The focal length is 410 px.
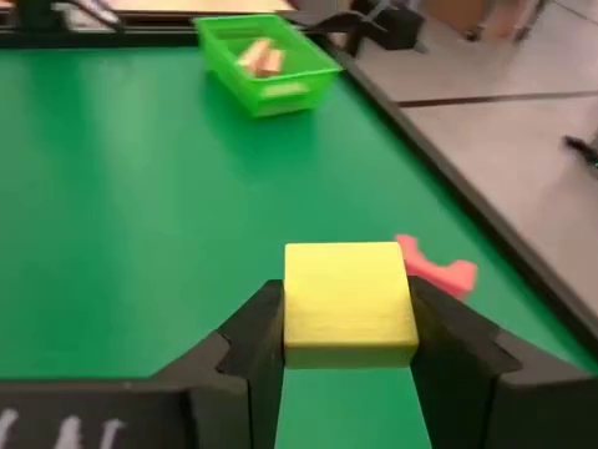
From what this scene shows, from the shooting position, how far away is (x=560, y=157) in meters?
2.144

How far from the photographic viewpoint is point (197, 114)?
0.430 meters

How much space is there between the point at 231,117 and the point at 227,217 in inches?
5.77

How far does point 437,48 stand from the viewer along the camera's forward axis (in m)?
2.798

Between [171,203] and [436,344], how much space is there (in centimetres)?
29.6

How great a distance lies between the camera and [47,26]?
45.6 centimetres

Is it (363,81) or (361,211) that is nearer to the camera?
(361,211)

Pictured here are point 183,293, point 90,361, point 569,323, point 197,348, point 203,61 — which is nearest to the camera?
point 197,348

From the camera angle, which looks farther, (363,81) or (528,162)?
(528,162)

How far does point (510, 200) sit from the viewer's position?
181.7cm

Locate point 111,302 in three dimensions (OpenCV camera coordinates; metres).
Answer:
(-0.127, 0.053, 0.271)

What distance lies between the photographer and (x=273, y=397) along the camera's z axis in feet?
0.272

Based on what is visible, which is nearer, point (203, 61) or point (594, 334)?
point (594, 334)

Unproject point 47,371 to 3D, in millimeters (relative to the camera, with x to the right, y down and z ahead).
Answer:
(-148, 86, 234)

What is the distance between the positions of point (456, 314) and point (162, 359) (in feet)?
0.717

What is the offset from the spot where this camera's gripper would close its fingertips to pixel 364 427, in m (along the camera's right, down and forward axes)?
(0.030, 0.106, 0.138)

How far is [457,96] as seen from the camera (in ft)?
7.767

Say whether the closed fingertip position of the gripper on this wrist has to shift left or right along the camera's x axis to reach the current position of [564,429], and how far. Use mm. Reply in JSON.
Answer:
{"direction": "right", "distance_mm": 21}

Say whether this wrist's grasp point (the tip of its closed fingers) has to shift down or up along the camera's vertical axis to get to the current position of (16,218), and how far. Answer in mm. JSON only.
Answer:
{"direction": "up", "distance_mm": 24}

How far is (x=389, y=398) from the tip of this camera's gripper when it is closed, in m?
0.187

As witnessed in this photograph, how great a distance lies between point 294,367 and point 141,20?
558 mm

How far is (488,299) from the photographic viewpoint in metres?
0.334

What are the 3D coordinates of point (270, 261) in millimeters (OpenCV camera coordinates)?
(-22, 29, 319)

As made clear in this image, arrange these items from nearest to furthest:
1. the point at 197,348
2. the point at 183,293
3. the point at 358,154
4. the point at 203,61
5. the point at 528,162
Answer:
the point at 197,348
the point at 183,293
the point at 358,154
the point at 203,61
the point at 528,162

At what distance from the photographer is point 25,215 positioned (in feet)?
0.996

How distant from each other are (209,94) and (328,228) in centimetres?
22.5

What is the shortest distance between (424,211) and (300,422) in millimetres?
235
